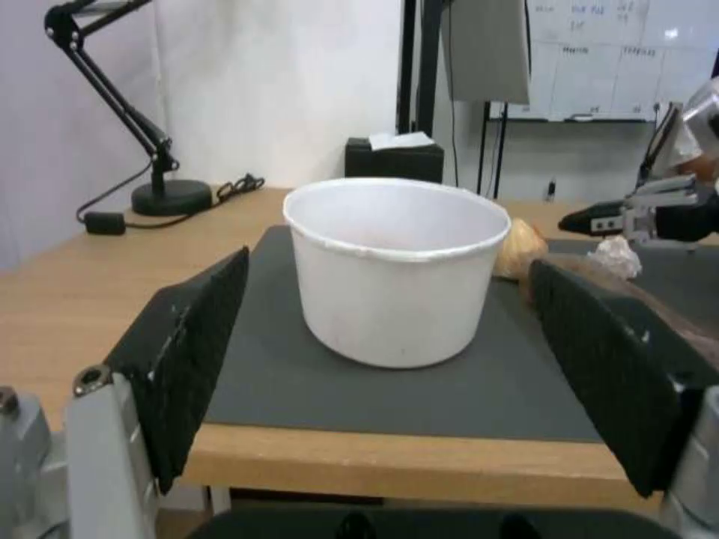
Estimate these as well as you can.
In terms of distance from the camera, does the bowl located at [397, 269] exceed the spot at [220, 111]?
Nope
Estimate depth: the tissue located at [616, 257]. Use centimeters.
Looks like 49.3 centimeters.
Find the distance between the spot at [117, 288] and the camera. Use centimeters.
43.7 centimeters or so.
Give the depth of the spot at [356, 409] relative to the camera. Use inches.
11.5 inches or so.
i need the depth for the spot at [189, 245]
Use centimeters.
I'd say 55.1 centimeters.
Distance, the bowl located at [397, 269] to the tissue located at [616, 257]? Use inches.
Estimated: 15.2 inches.
